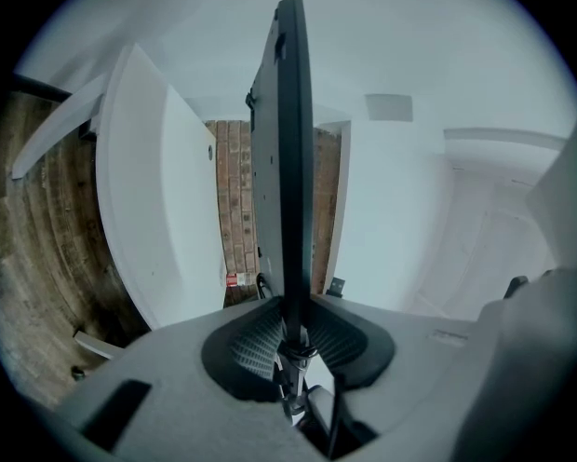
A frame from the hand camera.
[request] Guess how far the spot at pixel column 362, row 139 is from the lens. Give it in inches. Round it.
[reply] 23 inches
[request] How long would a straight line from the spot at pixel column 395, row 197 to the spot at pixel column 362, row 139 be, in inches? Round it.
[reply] 14 inches
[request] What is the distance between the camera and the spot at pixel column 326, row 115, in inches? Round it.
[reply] 19 inches
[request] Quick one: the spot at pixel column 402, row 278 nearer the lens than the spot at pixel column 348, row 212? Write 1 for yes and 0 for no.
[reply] 0
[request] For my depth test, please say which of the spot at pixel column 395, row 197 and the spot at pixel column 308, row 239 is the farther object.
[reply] the spot at pixel column 395, row 197
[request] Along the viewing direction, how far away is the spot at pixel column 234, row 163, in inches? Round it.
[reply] 23 inches
